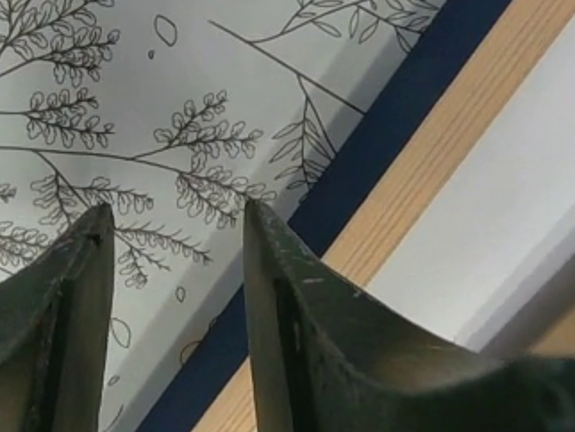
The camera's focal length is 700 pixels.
At what distance from the camera does the spot at pixel (x=134, y=279) appear, in cm? Return JSON.
=> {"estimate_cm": 16.7}
Please identify which of the spot at pixel (x=502, y=193) and the spot at pixel (x=250, y=38) is nearest the camera. Return JSON.
=> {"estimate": "spot at pixel (x=250, y=38)"}
For this image, determine the depth of the spot at pixel (x=277, y=265). I need it in cm. Return JSON.
=> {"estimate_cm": 10.9}
Could you estimate how far the spot at pixel (x=0, y=20) is from the camera, in cm? Return JSON.
=> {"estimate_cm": 12.7}
